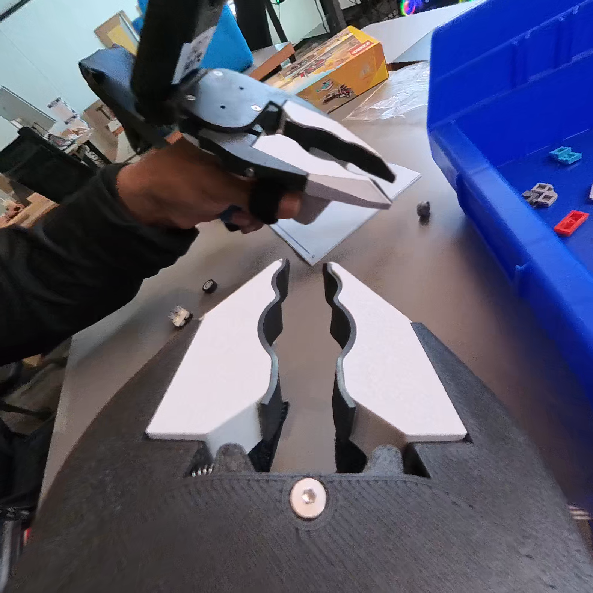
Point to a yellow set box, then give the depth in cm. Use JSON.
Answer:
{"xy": [339, 74], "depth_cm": 41.3}

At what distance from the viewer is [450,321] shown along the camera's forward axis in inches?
6.77

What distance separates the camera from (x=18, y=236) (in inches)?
10.82

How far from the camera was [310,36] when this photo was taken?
120.20 inches

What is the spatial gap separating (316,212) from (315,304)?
71 mm

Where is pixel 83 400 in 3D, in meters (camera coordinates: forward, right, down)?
(0.311, -0.209, 0.102)

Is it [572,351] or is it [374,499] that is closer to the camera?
[374,499]

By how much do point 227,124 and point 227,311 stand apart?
0.496ft

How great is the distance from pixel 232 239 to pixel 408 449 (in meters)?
0.33

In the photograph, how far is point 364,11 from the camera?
89.32 inches

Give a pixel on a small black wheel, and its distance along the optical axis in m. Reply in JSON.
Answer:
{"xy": [209, 286], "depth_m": 0.309}

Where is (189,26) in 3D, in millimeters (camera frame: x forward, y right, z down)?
(164, -57, -146)

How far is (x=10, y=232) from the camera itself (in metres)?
0.28

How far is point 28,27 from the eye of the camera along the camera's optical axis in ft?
14.41

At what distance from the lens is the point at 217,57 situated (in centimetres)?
103.0

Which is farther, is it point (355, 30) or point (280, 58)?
point (280, 58)

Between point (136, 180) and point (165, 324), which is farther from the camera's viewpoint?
point (165, 324)

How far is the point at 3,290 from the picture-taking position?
0.27 m

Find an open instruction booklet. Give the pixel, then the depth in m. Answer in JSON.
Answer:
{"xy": [339, 227], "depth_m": 0.274}

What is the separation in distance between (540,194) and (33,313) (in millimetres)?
414
